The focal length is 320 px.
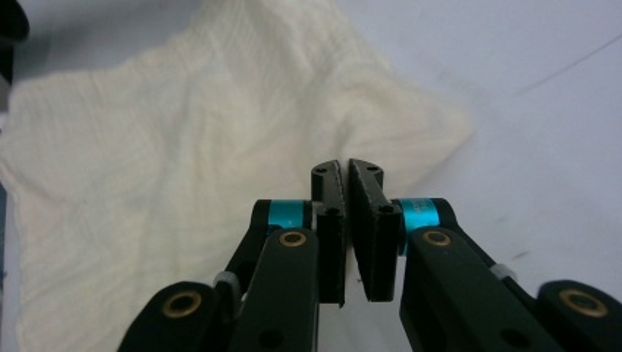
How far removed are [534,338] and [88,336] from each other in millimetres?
169

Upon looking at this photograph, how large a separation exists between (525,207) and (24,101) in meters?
0.31

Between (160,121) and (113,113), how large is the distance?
0.137 ft

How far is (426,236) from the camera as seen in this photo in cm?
6.9

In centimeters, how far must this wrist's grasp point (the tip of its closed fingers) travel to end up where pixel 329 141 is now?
2.8

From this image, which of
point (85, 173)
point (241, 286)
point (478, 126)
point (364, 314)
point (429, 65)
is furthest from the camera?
point (85, 173)

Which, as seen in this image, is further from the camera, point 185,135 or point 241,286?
point 185,135

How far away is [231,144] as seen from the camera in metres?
0.16

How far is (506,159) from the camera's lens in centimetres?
12.5

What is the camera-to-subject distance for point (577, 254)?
0.343 feet

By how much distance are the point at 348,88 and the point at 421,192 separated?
62 millimetres

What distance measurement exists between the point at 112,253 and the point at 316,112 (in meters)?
0.12

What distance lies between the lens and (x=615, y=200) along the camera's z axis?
109mm

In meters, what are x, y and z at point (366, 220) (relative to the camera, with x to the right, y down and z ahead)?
(0.014, 0.012, 0.083)

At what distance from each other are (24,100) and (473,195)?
0.974 feet

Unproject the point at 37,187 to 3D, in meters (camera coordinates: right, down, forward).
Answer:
(-0.161, 0.007, 0.187)

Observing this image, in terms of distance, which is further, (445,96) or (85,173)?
(85,173)

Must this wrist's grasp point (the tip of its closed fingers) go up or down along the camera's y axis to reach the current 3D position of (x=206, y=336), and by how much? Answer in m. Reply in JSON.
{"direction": "down", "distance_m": 0.019}

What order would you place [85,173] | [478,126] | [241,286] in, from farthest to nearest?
[85,173]
[478,126]
[241,286]

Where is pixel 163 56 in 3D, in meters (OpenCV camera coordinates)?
(-0.095, -0.077, 0.205)

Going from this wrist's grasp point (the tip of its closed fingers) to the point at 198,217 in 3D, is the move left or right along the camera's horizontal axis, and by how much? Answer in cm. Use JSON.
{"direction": "left", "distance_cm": 5.7}

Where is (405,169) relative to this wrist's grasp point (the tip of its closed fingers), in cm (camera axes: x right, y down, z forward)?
(2.5, -0.9, 0.2)

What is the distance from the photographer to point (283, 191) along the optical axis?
5.05 inches

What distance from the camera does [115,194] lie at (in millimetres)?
169

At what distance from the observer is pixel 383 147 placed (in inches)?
4.80

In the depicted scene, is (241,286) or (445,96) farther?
(445,96)

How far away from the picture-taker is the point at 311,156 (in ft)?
0.43
